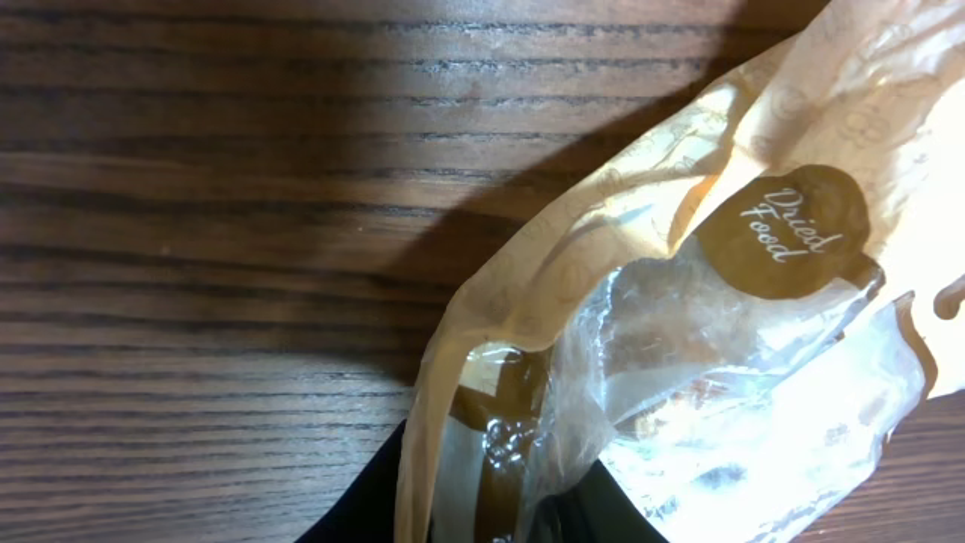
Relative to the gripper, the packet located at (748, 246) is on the right.
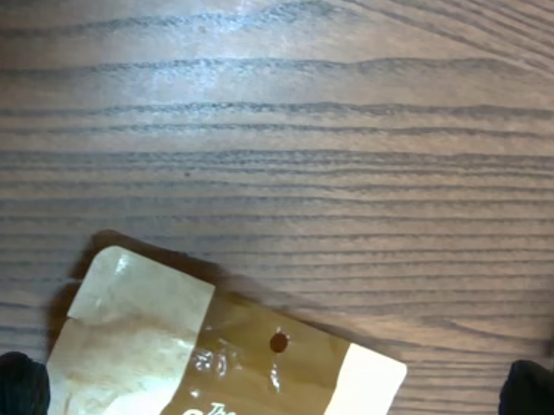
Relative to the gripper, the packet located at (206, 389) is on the left.
